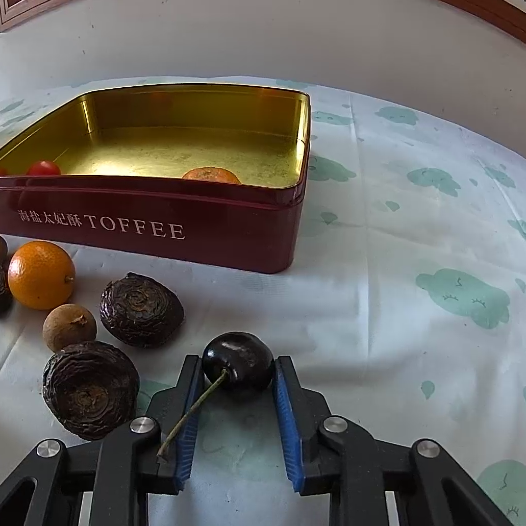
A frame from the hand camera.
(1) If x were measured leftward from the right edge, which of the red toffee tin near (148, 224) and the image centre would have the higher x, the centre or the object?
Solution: the object
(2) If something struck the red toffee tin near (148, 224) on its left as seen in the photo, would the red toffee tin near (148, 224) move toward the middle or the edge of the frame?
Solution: the middle
